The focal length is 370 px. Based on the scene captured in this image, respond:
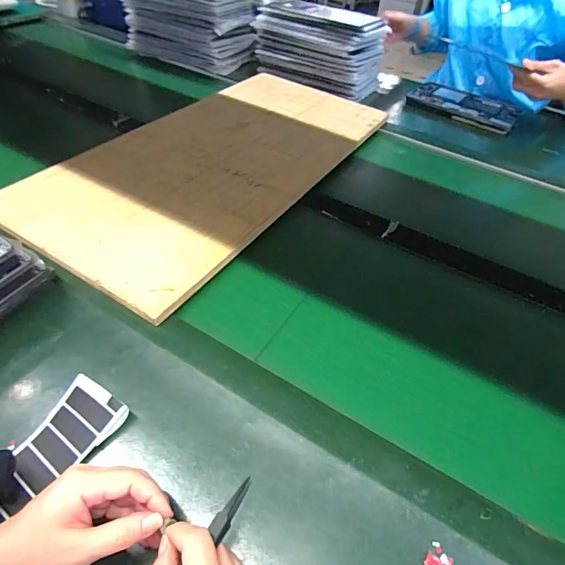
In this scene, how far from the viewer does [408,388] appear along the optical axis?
40.6 cm

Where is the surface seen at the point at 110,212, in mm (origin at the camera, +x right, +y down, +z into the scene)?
(-245, -98, 537)

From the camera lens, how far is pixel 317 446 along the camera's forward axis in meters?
0.34

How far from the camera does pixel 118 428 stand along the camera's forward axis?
346 mm

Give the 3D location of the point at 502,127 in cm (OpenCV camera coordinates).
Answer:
(49.6, -35.0, 86.6)

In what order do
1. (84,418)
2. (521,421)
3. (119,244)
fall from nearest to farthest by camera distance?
(84,418) → (521,421) → (119,244)

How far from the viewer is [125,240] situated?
0.50m

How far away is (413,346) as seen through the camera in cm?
44.3

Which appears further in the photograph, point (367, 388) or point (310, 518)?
point (367, 388)

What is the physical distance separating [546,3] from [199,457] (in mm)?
1210

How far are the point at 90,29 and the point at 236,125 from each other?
77.3 cm

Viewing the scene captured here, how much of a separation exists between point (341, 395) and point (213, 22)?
35.35 inches

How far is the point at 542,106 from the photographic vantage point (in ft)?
3.44

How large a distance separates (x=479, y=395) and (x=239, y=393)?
0.26 meters

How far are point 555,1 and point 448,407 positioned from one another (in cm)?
103.2

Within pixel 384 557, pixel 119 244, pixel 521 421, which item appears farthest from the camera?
pixel 119 244

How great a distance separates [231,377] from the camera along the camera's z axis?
385mm

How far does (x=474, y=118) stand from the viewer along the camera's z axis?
2.945 ft

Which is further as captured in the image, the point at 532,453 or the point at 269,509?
the point at 532,453

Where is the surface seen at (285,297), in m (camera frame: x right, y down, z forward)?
(0.003, 0.020, 0.482)

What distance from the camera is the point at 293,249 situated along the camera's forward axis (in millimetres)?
575

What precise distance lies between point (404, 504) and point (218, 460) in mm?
168
